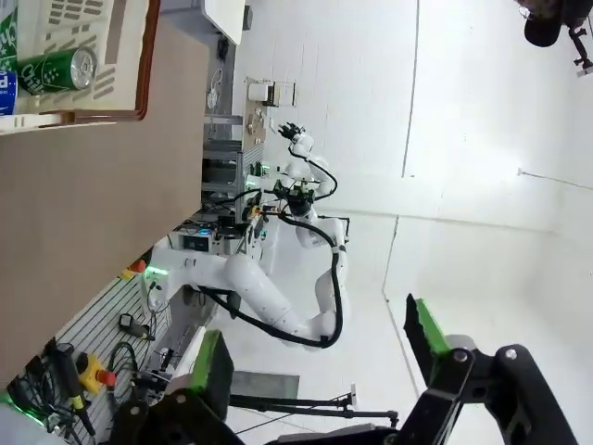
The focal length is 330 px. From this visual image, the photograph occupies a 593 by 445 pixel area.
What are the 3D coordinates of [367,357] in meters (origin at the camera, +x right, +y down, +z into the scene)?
(0.694, 1.281, 3.398)

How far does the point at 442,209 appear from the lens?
167.10 inches

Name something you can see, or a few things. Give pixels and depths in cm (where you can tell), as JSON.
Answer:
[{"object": "blue can", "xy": [6, 88]}, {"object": "green drink can", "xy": [55, 70], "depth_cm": 26.9}, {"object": "basket", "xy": [102, 55], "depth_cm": 32.1}]

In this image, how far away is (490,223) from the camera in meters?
4.159

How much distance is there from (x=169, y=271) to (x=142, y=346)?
30.4cm

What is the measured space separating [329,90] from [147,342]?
147.85 inches

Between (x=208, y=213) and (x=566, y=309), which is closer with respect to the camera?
(x=208, y=213)

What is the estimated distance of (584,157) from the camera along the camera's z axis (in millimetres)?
3309

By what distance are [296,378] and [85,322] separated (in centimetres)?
77.0

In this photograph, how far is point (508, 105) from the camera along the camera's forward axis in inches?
139.88

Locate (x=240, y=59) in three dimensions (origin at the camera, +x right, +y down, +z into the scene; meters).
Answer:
(-0.835, -2.387, 4.007)

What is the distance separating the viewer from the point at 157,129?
0.776 meters

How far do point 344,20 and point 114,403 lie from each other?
4384 mm

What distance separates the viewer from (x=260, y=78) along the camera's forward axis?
4070mm

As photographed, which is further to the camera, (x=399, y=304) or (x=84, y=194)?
(x=399, y=304)

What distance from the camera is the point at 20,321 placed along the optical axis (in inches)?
14.17

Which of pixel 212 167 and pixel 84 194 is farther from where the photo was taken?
pixel 212 167

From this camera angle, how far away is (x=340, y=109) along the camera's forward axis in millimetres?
4032
